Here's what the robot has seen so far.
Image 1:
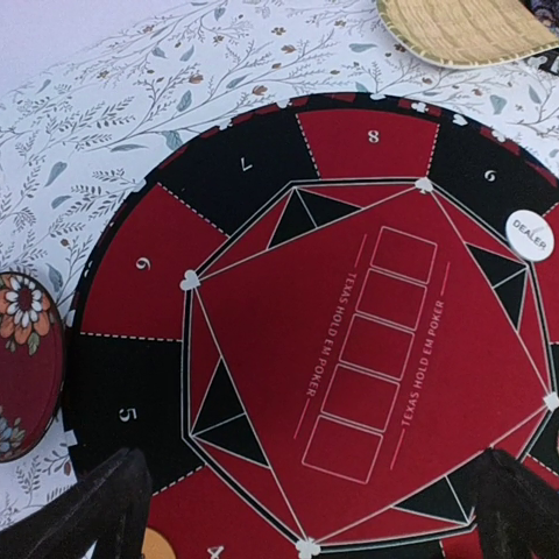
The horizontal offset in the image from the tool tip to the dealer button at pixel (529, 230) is 184mm to the right.
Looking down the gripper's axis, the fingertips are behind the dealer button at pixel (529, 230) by 225mm.
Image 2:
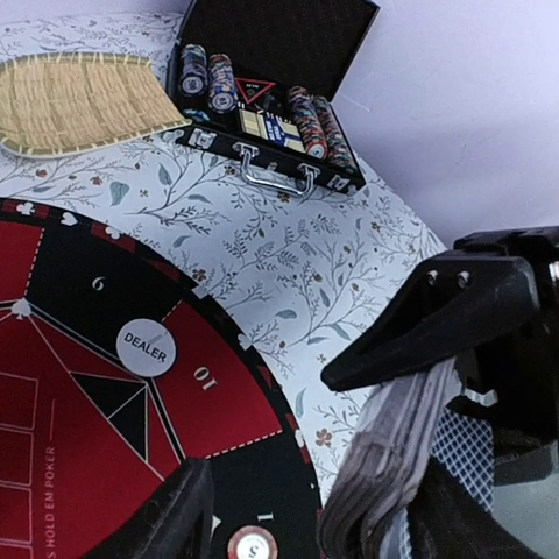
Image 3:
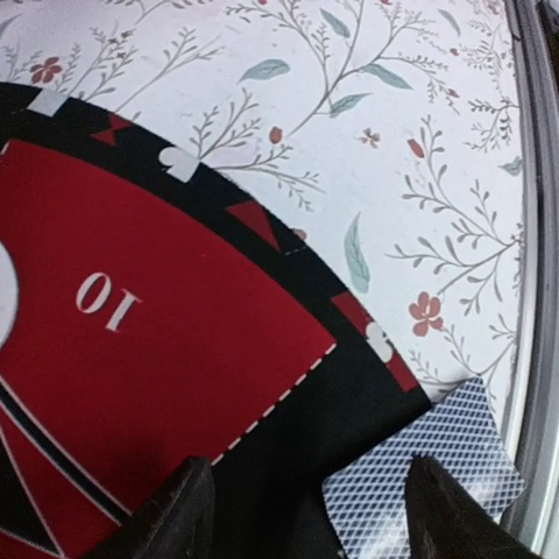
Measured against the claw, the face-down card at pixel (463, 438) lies right.
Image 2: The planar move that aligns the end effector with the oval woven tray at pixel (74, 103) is 254mm to the left and 103mm up.
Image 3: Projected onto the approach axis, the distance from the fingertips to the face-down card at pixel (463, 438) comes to 37mm.
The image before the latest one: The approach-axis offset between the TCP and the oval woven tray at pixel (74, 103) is 330mm.
